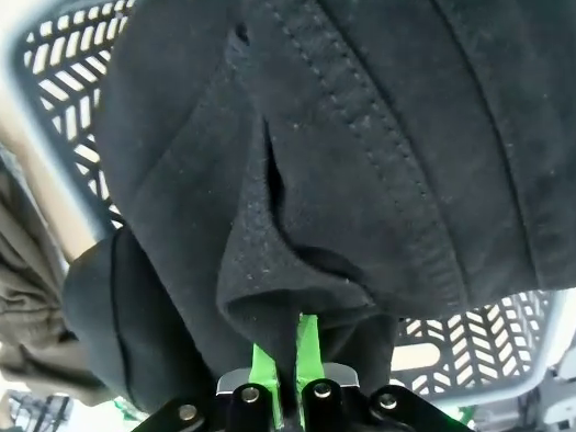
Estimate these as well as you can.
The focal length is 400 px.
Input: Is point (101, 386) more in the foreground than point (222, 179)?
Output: no
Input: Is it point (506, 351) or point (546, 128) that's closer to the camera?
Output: point (546, 128)
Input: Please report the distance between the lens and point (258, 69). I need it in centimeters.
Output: 9.6 cm
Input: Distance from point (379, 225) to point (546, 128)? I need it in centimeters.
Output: 5.5 cm
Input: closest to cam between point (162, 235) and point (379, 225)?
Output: point (379, 225)
